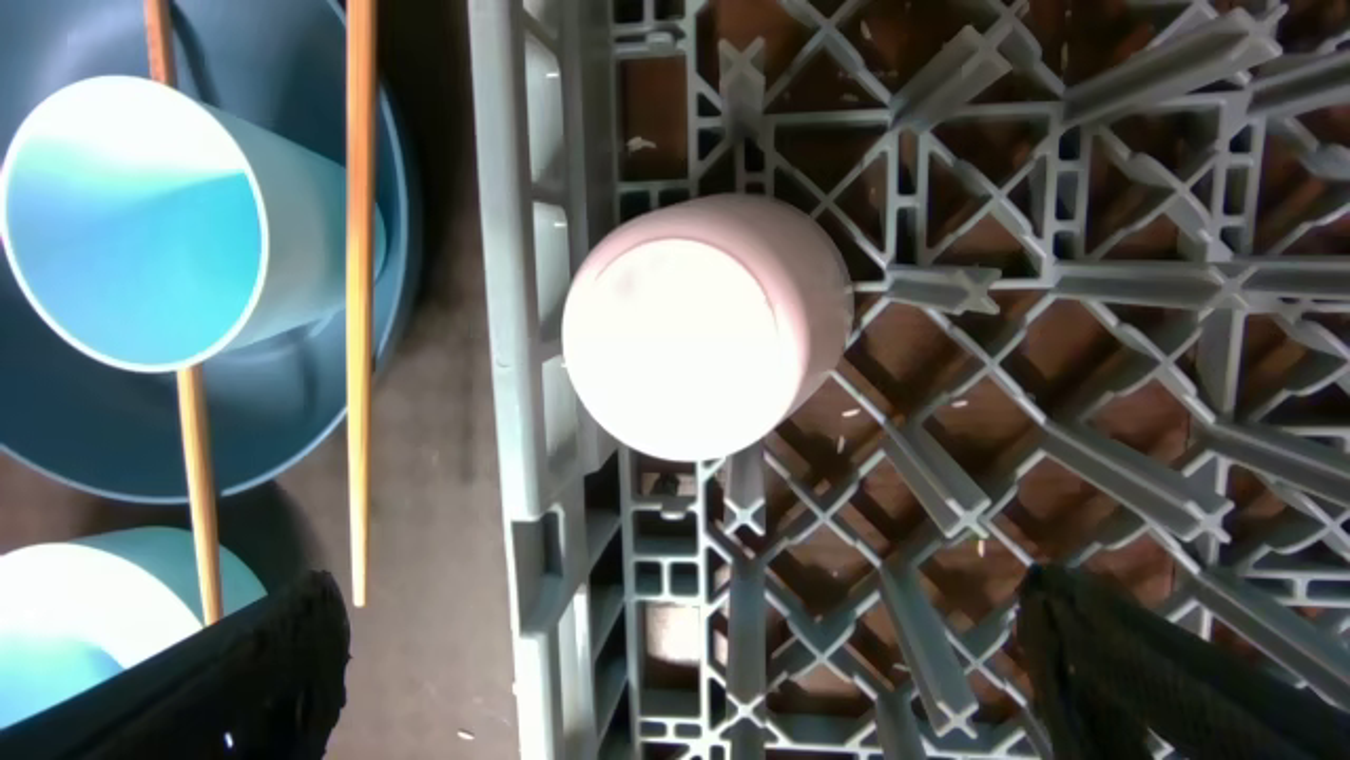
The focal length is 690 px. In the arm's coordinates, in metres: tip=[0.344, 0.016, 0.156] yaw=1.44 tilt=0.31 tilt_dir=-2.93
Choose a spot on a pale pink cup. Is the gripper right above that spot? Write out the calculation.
Pale pink cup: pixel (707, 328)
Spot straight below the gripper: (717, 412)
Gap right in the picture ≈ 0.001 m
Gap up in the picture ≈ 0.038 m
Picture right, in the arm's axes = (cos(yaw), sin(yaw)) = (cos(1.44), sin(1.44)) = (0.130, 0.991)
Picture up, in the arm's axes = (-sin(yaw), cos(yaw)) = (-0.991, 0.130)
Move = gap right × picture right + gap up × picture up = 0.001 × (0.130, 0.991) + 0.038 × (-0.991, 0.130) = (-0.038, 0.006) m
Goal = tip + move = (0.344, 0.016) + (-0.038, 0.006) = (0.306, 0.022) m
Length of the move = √((-0.038)² + 0.006²) = 0.038 m
Lined up (within 0.02 m)? 0.038 ≥ 0.02, so no
